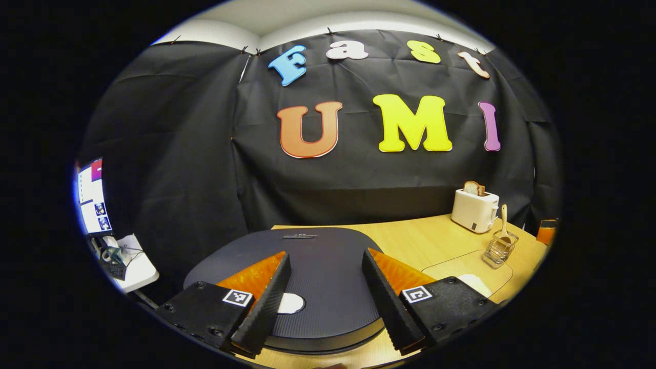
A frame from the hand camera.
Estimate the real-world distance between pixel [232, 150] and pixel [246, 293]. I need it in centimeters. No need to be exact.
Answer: 84
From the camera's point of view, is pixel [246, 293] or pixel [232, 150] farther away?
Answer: pixel [232, 150]
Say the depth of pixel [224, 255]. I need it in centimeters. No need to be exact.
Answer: 17
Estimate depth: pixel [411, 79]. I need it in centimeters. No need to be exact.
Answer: 50
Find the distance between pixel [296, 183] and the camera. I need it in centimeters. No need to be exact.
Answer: 67
